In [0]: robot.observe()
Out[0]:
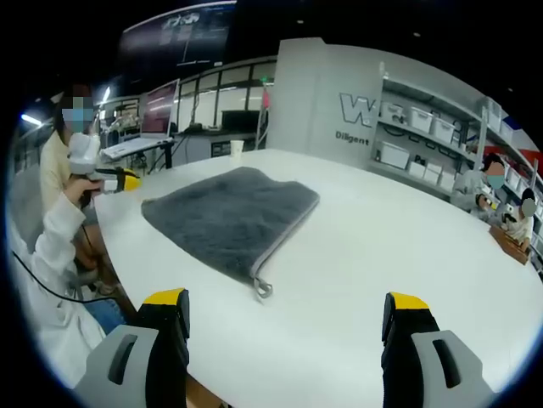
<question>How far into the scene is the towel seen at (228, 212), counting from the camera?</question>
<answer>35.6 cm</answer>
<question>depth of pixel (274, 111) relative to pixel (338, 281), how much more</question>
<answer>237.7 cm</answer>
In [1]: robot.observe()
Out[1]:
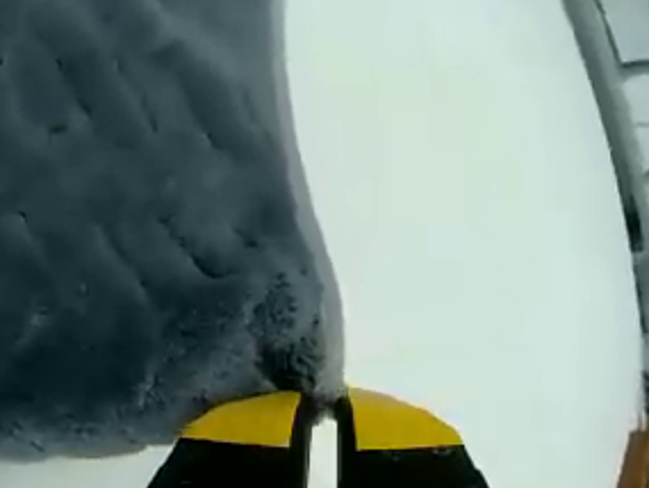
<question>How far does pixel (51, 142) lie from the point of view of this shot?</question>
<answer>10.3 cm</answer>
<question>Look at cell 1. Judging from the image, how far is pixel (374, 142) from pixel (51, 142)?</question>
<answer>15.7 cm</answer>
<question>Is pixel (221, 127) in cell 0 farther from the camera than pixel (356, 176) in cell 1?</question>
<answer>yep</answer>
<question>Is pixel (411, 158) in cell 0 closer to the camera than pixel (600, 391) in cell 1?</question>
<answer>nope</answer>
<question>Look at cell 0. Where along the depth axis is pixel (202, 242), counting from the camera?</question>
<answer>26.5 cm</answer>
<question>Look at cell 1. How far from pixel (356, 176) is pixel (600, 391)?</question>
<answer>56.0 cm</answer>
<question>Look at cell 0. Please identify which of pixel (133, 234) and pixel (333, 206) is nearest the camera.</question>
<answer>pixel (133, 234)</answer>
